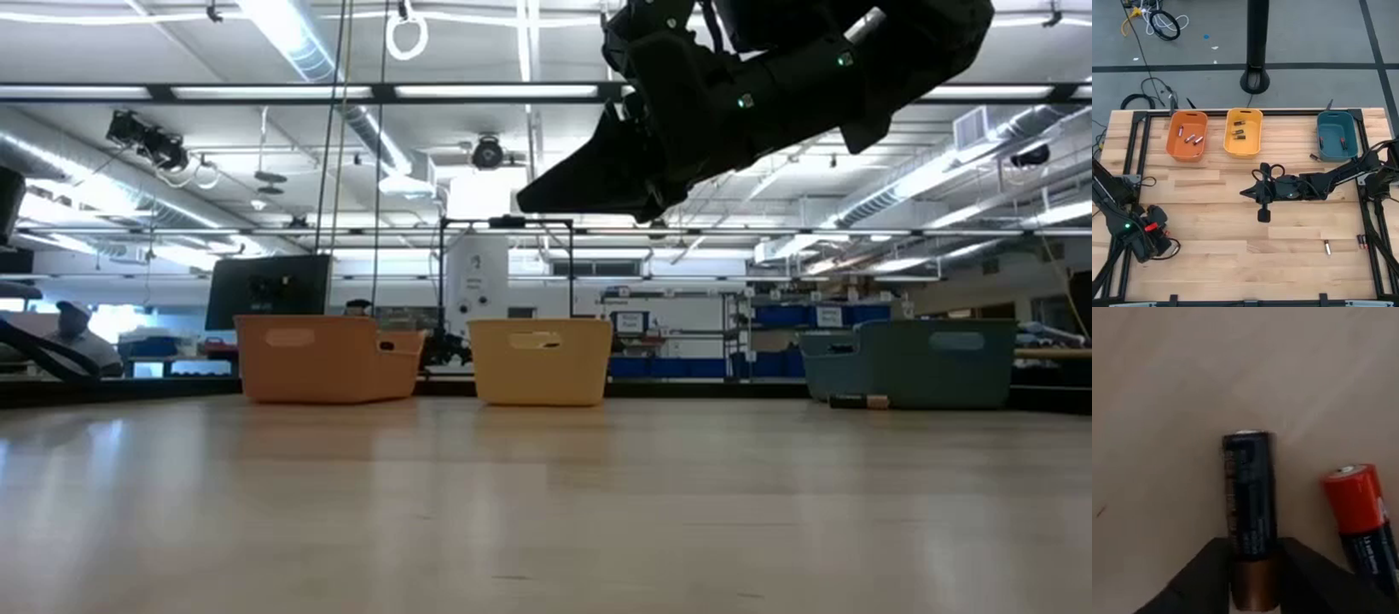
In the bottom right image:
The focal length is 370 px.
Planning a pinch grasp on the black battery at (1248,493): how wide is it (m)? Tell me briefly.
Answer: Roughly 0.013 m.
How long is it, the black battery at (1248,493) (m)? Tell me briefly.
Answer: About 0.048 m.
